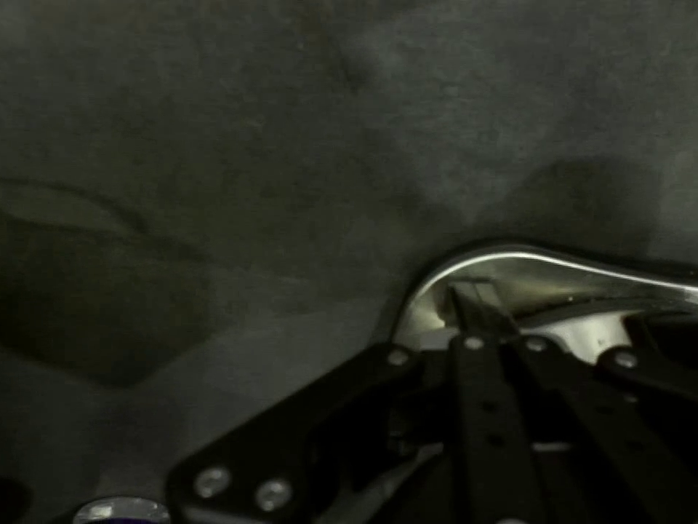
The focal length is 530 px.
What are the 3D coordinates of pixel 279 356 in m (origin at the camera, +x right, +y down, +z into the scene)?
(-0.026, 0.036, 0.203)

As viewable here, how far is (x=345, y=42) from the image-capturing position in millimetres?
125

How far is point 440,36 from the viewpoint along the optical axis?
0.411 feet

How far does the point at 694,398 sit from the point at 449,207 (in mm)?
82

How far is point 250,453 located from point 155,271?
0.096m

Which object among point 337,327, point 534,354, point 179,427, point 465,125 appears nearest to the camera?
point 534,354

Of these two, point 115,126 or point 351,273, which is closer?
point 115,126

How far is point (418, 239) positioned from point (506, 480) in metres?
0.101

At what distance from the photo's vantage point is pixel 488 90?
5.32 inches

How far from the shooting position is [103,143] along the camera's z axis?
0.140 meters

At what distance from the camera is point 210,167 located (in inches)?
5.74

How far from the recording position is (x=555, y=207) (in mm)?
162

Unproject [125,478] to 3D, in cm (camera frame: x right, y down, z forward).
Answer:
(-10.5, 10.2, 25.8)

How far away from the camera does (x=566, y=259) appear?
0.555ft

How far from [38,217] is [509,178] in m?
0.134

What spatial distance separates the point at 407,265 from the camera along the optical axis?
0.175m

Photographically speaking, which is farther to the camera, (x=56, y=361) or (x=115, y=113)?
(x=56, y=361)

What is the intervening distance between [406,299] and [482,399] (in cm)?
8.5

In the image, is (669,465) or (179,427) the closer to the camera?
(669,465)

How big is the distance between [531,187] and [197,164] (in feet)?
0.314

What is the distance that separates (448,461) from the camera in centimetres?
9.0

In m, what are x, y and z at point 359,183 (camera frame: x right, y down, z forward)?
(0.003, -0.022, 0.152)

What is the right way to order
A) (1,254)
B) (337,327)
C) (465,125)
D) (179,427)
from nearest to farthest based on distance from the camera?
(465,125) → (1,254) → (337,327) → (179,427)
